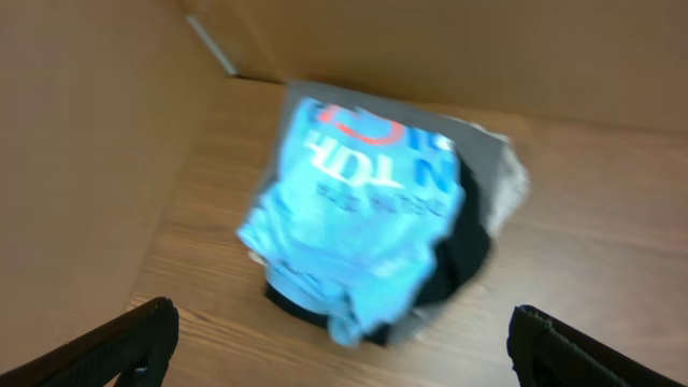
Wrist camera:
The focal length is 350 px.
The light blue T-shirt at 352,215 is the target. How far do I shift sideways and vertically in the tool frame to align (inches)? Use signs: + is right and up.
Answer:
[0.3, -3.7]
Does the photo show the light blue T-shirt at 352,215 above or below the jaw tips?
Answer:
Above
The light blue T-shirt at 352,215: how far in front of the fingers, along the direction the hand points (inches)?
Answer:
8.8
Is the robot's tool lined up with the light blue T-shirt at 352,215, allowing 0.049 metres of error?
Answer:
No
